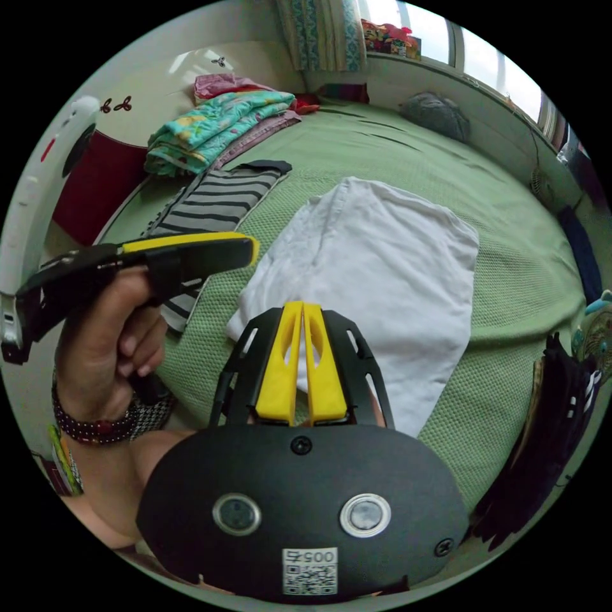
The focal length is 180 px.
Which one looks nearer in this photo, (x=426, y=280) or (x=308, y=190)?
(x=426, y=280)

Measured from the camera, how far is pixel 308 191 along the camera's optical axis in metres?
0.33

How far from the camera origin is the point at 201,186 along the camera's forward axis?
1.177ft

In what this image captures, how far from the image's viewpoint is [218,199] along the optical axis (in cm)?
32.5

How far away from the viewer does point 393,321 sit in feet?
0.73

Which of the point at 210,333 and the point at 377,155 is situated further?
the point at 377,155

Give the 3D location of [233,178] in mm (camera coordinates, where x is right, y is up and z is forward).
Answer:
(-189, 336, 358)

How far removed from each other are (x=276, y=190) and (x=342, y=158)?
0.734ft

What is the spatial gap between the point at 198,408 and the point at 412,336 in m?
0.36

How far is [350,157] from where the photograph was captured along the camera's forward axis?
379 millimetres

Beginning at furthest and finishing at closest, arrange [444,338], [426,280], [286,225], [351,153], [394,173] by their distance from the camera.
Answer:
[351,153] > [394,173] > [286,225] > [426,280] > [444,338]

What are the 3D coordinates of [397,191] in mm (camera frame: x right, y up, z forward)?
(181, 241, 287)

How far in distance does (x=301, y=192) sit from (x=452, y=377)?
434mm

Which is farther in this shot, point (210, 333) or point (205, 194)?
point (205, 194)

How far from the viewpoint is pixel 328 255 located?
0.26 m

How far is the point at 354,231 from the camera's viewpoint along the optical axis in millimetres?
265

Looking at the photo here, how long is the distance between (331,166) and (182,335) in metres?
0.51

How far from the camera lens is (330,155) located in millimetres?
393

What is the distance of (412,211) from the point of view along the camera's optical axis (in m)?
0.27

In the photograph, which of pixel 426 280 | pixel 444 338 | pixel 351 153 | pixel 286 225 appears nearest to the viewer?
pixel 444 338

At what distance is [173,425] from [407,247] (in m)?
1.26

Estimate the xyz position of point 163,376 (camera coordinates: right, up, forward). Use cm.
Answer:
(-28.6, -12.9, 27.0)

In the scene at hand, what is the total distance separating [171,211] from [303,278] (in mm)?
423
